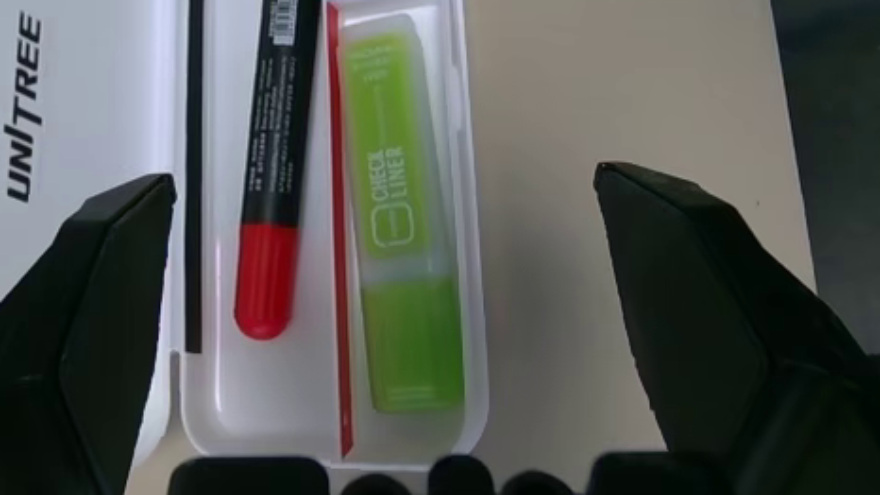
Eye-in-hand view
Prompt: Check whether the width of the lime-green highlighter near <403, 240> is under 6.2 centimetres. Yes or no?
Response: Yes

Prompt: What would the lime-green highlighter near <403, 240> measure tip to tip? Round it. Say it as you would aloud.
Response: Twelve centimetres

